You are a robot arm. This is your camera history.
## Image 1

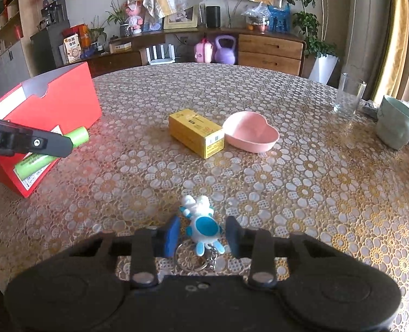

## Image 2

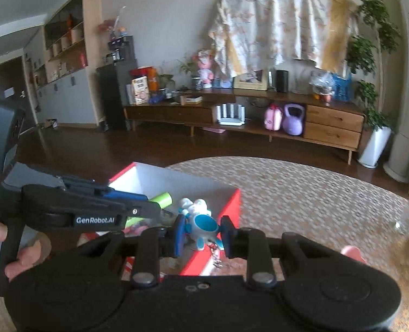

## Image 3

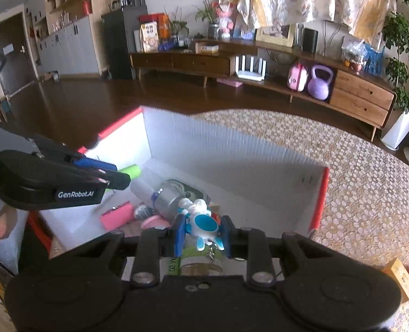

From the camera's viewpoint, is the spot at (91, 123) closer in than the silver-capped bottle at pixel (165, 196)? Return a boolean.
False
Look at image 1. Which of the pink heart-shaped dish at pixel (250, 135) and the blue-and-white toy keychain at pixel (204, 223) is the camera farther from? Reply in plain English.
Depth comparison of the pink heart-shaped dish at pixel (250, 135) and the blue-and-white toy keychain at pixel (204, 223): the farther is the pink heart-shaped dish.
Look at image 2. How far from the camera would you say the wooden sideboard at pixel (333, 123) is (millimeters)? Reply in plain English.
The distance between the lens and the wooden sideboard at pixel (333, 123) is 1367 millimeters.
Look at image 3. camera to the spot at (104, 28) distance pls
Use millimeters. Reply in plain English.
The z-distance from the camera to the spot at (104, 28) is 1795 millimeters.
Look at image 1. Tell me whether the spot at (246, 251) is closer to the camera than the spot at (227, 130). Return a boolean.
True
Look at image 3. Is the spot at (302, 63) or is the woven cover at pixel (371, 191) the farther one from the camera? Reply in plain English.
Of the spot at (302, 63) and the woven cover at pixel (371, 191), the one sitting further away is the spot at (302, 63).
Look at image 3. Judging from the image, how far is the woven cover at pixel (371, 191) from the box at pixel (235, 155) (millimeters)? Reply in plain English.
The distance separating the woven cover at pixel (371, 191) and the box at pixel (235, 155) is roughly 297 millimeters.
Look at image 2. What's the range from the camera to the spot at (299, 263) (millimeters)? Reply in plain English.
In camera coordinates, the spot at (299, 263) has a depth of 60 millimeters.
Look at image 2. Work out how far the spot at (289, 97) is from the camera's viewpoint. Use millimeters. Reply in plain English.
The camera sees the spot at (289, 97) at a depth of 1583 millimeters.
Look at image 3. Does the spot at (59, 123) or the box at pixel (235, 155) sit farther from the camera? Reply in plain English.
Between the spot at (59, 123) and the box at pixel (235, 155), the object deeper in the scene is the spot at (59, 123).
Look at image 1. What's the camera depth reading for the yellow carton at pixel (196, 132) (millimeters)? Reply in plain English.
The estimated depth of the yellow carton at pixel (196, 132) from the camera is 222 millimeters.
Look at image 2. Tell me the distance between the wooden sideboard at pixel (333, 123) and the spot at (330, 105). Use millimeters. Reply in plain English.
The distance separating the wooden sideboard at pixel (333, 123) and the spot at (330, 105) is roughly 148 millimeters.
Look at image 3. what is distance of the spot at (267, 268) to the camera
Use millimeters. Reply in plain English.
The spot at (267, 268) sits 60 millimeters from the camera.
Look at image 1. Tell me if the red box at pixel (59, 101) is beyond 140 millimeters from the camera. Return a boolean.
True
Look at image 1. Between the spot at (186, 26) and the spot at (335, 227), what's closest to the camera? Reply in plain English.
Depth-wise, of the spot at (186, 26) and the spot at (335, 227), the nearer is the spot at (335, 227).
